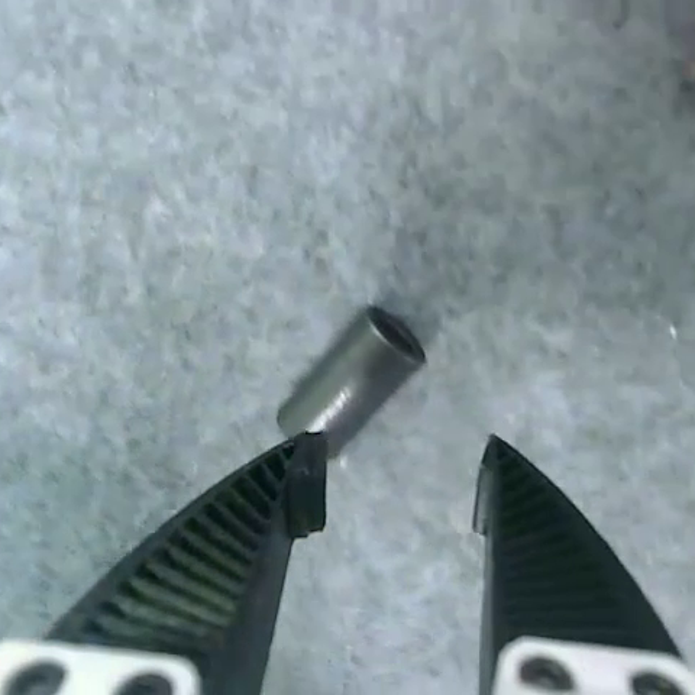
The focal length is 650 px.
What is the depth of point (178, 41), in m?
0.135
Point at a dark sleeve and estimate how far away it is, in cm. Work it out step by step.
Pixel: (354, 378)
Edge pixels: (321, 356), (376, 409)
Apparent size = √((376 - 321)² + (409 - 356)²) = 76 px
Physical size ≈ 1.7 cm
Depth = focal length × physical size / apparent size = 650 × 1.7 / 76 = 14.5 cm
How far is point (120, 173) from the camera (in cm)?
14.5
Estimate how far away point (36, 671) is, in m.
0.071
